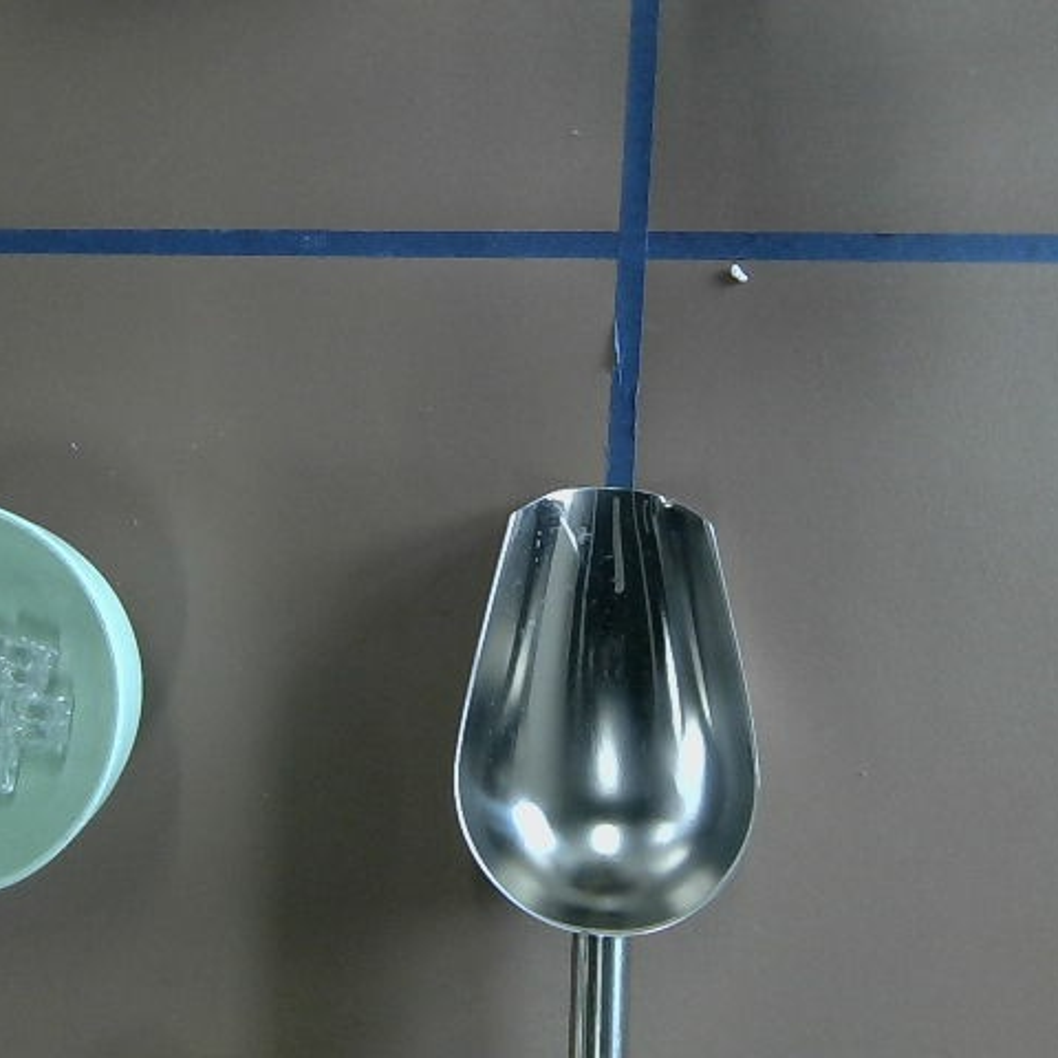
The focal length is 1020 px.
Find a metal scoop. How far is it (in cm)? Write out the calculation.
Pixel: (607, 743)
Edges: (457, 772), (757, 772)
Apparent size = 757 - 457 = 300 px
Actual size ≈ 9.8 cm
Distance = focal length * actual size / apparent size = 1020 * 9.8 / 300 = 33.3 cm
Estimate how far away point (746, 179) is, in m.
0.368
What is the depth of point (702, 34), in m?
0.371
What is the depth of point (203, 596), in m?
0.392
